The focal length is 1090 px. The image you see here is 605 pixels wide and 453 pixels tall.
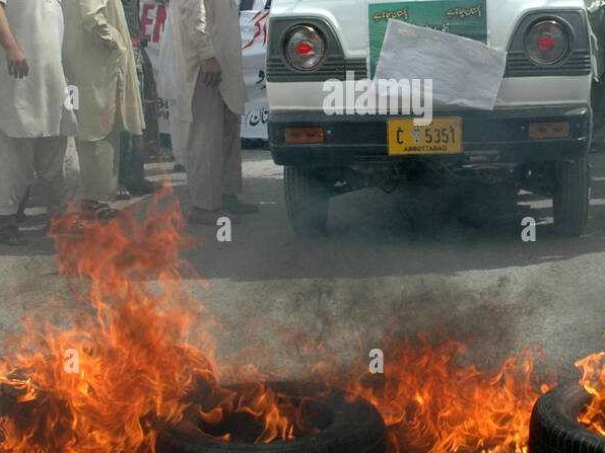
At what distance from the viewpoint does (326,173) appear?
652 cm

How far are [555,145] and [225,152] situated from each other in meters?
2.44

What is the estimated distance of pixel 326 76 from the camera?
613cm

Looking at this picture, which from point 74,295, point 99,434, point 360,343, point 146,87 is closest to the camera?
point 99,434

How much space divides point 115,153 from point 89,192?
330 millimetres

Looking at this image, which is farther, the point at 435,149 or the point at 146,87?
the point at 146,87

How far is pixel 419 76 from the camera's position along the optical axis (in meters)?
5.96

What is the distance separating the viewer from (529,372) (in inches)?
157

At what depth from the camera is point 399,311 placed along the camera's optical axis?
188 inches

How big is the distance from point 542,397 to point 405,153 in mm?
2804

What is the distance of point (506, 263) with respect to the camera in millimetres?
5844

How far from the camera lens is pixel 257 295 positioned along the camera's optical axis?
5357 millimetres

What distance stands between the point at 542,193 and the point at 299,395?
12.0 ft

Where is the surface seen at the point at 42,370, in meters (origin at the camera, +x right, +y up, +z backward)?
(-0.85, -0.47, -3.68)

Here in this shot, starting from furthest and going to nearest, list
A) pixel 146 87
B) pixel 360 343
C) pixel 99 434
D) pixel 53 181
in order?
pixel 146 87, pixel 53 181, pixel 360 343, pixel 99 434

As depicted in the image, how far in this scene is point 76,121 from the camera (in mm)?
7217

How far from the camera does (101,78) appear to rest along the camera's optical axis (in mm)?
7263

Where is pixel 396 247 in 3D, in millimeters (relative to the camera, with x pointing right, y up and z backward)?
(550, -123, -6352)

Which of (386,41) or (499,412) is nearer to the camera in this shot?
(499,412)

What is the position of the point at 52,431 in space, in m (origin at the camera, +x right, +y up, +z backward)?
(-0.74, -0.60, -3.34)

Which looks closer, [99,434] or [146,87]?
[99,434]

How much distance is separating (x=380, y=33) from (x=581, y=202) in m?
1.56

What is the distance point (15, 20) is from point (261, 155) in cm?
450
